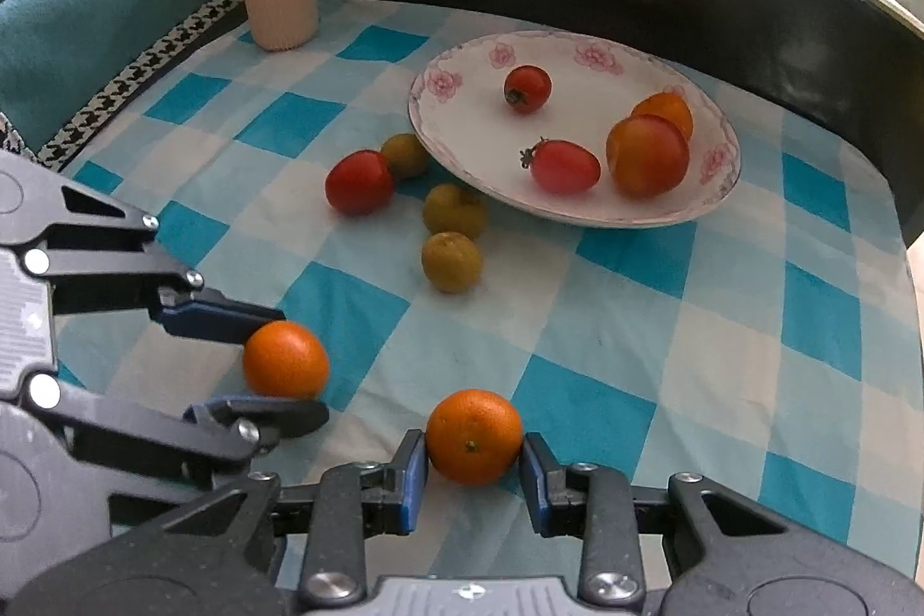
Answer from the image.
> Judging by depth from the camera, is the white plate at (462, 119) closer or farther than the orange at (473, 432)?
Farther
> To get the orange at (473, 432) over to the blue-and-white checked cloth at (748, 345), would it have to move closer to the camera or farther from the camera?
Farther
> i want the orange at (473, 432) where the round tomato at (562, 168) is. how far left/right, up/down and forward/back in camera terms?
Right: 4.3 centimeters, up: 10.5 centimeters, forward: 8.1 centimeters
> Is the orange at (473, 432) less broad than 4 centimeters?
Yes
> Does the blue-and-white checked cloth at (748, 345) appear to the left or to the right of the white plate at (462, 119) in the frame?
Right
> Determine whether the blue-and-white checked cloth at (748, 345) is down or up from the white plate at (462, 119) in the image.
Down
